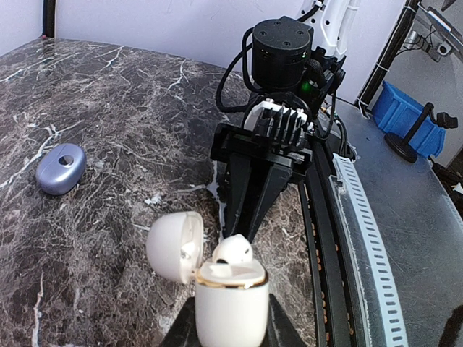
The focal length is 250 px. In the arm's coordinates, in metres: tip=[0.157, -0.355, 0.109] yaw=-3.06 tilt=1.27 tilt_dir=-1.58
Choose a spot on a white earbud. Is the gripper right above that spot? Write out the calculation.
White earbud: pixel (234, 249)
Going straight down, the gripper lands at: (231, 306)
Gap right in the picture: about -0.005 m
Gap up in the picture: about 0.016 m
Picture right, in the arm's axes = (cos(yaw), sin(yaw)) = (cos(-3.06), sin(-3.06)) = (-0.997, -0.082)
Picture up, in the arm's axes = (-sin(yaw), cos(yaw)) = (0.082, -0.997)
Move = gap right * picture right + gap up * picture up = -0.005 * (-0.997, -0.082) + 0.016 * (0.082, -0.997) = (0.006, -0.016) m
Target = tip + move = (0.157, -0.355) + (0.006, -0.016) = (0.163, -0.371) m
Length of the move = sqrt(0.006^2 + (-0.016)^2) = 0.017 m
Lined up (within 0.02 m)? 0.017 < 0.02, so yes
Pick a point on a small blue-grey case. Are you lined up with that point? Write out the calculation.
Small blue-grey case: pixel (60, 170)
Going straight down, the gripper lands at: (231, 306)
Gap right in the picture: about -0.149 m
Gap up in the picture: about 0.123 m
Picture right, in the arm's axes = (cos(yaw), sin(yaw)) = (cos(-3.06), sin(-3.06)) = (-0.997, -0.082)
Picture up, in the arm's axes = (-sin(yaw), cos(yaw)) = (0.082, -0.997)
Move = gap right * picture right + gap up * picture up = -0.149 * (-0.997, -0.082) + 0.123 * (0.082, -0.997) = (0.159, -0.110) m
Target = tip + move = (0.157, -0.355) + (0.159, -0.110) = (0.316, -0.465) m
Length of the move = sqrt(0.159^2 + (-0.110)^2) = 0.193 m
Lined up (within 0.02 m)? 0.193 >= 0.02, so no
